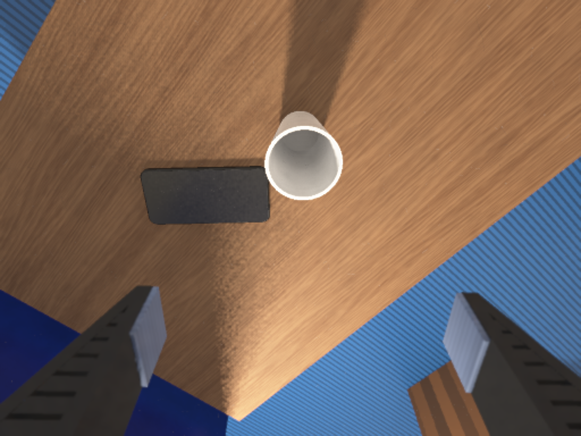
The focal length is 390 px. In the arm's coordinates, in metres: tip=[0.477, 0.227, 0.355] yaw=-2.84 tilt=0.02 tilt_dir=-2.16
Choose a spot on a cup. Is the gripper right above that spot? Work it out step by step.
Cup: at (303, 158)
Where the gripper would land: (290, 87)
Error right in the picture ~ 0.017 m
Error up in the picture ~ -0.074 m
Picture right, in the arm's axes = (cos(yaw), sin(yaw)) = (cos(-2.84), sin(-2.84)) = (-0.955, -0.297)
Picture up, in the arm's axes = (-sin(yaw), cos(yaw)) = (0.297, -0.955)
Move = error right * picture right + error up * picture up = 0.017 * (-0.955, -0.297) + (-0.074) * (0.297, -0.955) = (-0.038, 0.066) m
Goal = tip + move = (0.477, 0.227) + (-0.038, 0.066) = (0.439, 0.293) m
Distance to move = sqrt((-0.038)**2 + 0.066**2) = 0.076 m
Lined up (within 0.02 m)? 0.076 >= 0.02, so no
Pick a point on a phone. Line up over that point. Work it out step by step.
Phone: at (207, 194)
Where the gripper would land: (290, 87)
Error right in the picture ~ -0.101 m
Error up in the picture ~ -0.129 m
Picture right, in the arm's axes = (cos(yaw), sin(yaw)) = (cos(-2.84), sin(-2.84)) = (-0.955, -0.297)
Picture up, in the arm's axes = (-sin(yaw), cos(yaw)) = (0.297, -0.955)
Move = error right * picture right + error up * picture up = -0.101 * (-0.955, -0.297) + (-0.129) * (0.297, -0.955) = (0.058, 0.153) m
Goal = tip + move = (0.477, 0.227) + (0.058, 0.153) = (0.535, 0.380) m
Distance to move = sqrt(0.058**2 + 0.153**2) = 0.164 m
Already lined up (within 0.02 m)? 0.164 >= 0.02, so no
